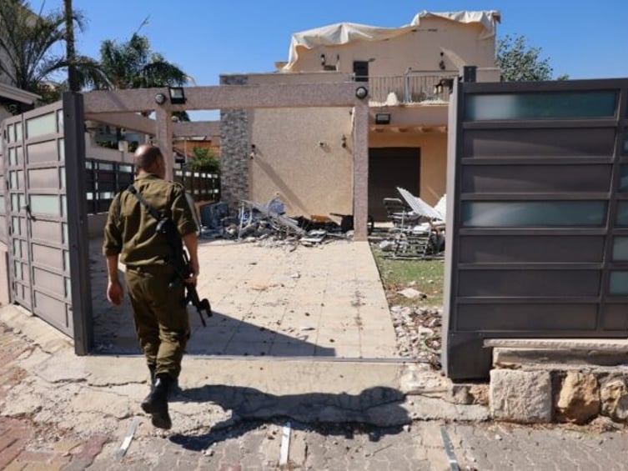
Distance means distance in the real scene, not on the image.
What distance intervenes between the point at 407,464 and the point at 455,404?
0.71 m

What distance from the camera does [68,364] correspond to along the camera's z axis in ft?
12.8

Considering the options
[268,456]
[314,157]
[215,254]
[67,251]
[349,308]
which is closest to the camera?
[268,456]

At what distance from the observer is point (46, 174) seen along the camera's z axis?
14.3ft

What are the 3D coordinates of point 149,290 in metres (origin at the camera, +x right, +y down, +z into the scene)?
(-1.05, 0.35, 3.07)

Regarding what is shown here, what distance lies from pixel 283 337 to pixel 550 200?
2.75m

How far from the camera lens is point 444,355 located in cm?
356

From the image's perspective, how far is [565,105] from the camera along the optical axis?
3252mm

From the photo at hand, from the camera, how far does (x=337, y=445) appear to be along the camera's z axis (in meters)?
3.01

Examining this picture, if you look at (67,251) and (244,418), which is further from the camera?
(67,251)

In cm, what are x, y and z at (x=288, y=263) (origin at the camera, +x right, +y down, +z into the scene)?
(-49, 54, 913)

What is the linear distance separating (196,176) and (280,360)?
1551 centimetres

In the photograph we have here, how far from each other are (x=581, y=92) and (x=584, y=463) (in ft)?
7.66

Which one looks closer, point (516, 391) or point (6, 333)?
point (516, 391)

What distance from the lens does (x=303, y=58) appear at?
19.5m

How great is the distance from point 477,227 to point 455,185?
1.12ft

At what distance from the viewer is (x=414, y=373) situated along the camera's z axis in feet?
12.0

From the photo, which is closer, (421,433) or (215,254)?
(421,433)

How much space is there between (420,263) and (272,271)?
2.76 meters

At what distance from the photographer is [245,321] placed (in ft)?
17.6

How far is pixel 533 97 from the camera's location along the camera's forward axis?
128 inches

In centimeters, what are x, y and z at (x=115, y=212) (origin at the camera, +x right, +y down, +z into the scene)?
(-133, -16, 324)

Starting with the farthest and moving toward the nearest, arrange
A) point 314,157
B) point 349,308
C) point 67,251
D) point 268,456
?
point 314,157, point 349,308, point 67,251, point 268,456
